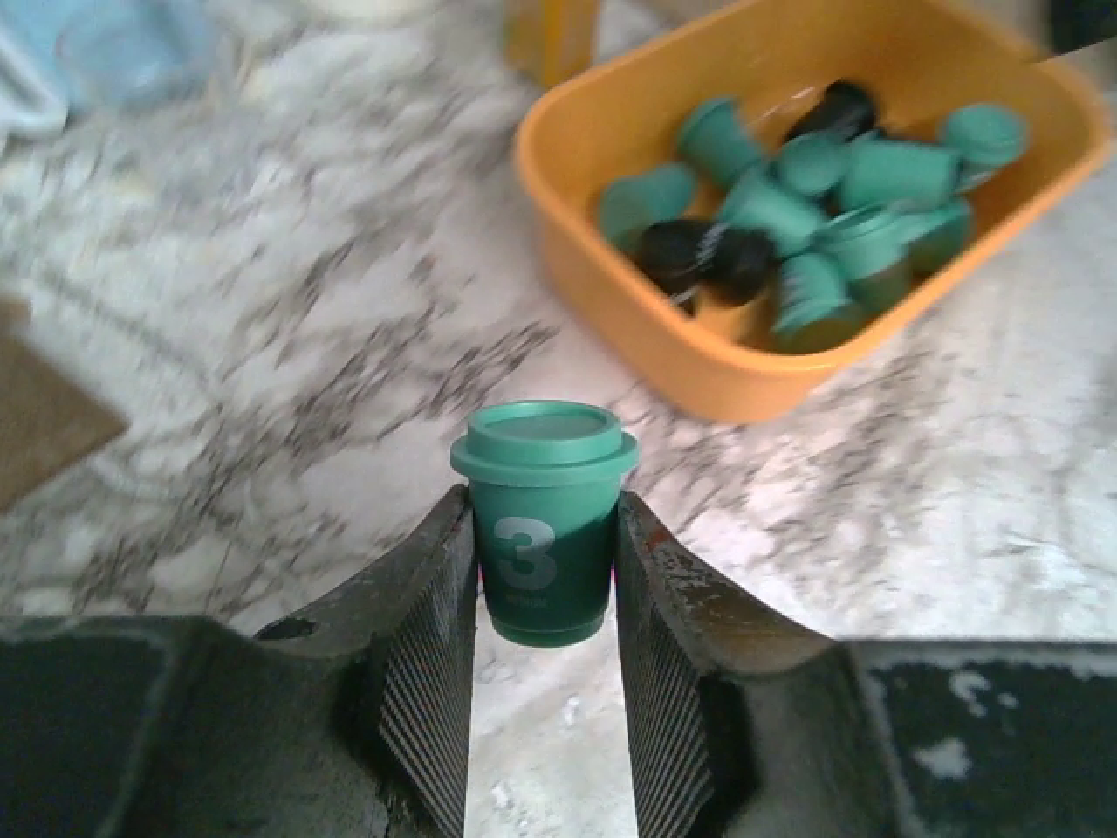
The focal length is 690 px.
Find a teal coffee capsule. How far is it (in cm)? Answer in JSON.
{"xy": [545, 463], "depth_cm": 11.9}
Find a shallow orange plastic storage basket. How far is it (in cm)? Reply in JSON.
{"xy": [932, 60], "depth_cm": 34.0}
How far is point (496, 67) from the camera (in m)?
0.386
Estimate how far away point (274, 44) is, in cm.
38.6
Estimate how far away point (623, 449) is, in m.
0.127
